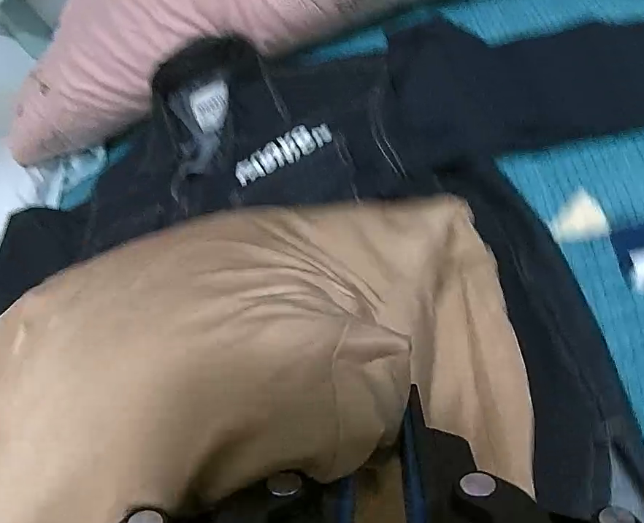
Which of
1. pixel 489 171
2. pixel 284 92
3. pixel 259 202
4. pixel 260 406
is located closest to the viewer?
pixel 260 406

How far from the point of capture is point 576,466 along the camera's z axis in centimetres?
16.7

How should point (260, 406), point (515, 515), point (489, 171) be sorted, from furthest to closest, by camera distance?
point (489, 171)
point (260, 406)
point (515, 515)

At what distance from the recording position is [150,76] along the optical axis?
481mm

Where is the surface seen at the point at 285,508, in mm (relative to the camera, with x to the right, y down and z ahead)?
(-8, 44, 72)

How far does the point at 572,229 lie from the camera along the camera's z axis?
244 millimetres

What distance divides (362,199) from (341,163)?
49mm

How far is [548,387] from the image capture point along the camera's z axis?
19.4 cm

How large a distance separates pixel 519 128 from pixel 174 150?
368 millimetres

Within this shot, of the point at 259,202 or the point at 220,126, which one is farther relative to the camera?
the point at 220,126

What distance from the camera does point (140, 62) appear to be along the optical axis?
18.79 inches

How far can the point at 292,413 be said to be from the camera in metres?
0.087

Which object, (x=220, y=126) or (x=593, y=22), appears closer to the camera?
(x=593, y=22)

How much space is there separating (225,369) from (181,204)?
37.2 cm

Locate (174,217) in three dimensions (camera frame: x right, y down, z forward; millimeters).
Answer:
(-145, -44, 426)

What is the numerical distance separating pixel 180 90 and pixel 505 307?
16.43 inches

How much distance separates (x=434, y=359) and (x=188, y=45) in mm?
441

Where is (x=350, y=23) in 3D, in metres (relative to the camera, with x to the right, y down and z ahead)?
(0.024, -0.256, 0.436)

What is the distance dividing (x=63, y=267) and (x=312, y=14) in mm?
409

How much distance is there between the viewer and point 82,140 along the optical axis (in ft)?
1.875

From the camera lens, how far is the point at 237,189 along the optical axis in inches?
15.86

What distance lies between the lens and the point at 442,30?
35.8 cm

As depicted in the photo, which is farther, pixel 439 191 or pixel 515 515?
pixel 439 191
